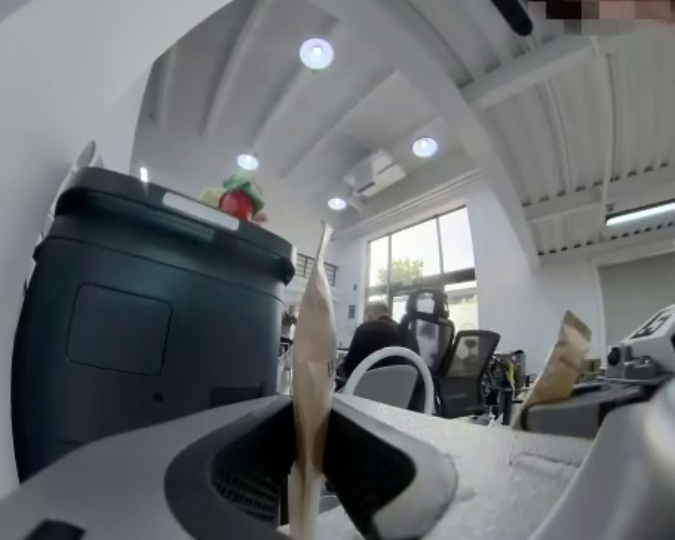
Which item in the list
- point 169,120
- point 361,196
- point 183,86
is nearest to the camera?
point 183,86

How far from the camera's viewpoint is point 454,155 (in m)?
4.935

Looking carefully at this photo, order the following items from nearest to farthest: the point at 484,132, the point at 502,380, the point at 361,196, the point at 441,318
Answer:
the point at 441,318, the point at 484,132, the point at 502,380, the point at 361,196

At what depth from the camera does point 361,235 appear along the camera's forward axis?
7341 millimetres

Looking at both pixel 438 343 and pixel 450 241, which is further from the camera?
pixel 450 241

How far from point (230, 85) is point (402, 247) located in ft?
19.591

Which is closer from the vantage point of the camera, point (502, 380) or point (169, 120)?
point (502, 380)

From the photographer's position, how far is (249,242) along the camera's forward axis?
0.380m

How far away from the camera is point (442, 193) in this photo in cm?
532.0

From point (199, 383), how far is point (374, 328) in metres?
1.105

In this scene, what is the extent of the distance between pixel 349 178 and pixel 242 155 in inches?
112.95

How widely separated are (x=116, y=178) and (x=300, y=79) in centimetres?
515.4

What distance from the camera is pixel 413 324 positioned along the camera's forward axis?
114.1 centimetres

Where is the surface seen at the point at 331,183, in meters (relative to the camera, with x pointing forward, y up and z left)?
(6.537, 2.618, 0.142)

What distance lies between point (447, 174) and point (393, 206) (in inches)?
63.25

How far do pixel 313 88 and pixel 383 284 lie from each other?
5309 mm

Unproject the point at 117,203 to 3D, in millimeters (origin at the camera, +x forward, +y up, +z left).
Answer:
(236, 106, 325)

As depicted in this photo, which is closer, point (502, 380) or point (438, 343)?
point (438, 343)

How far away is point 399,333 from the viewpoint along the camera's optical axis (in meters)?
1.126

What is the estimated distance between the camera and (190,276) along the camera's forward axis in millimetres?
337

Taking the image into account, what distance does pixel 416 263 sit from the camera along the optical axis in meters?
6.053

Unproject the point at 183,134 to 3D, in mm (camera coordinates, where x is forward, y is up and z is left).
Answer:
(4486, 3620, 3863)

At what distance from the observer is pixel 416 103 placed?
4.171 metres
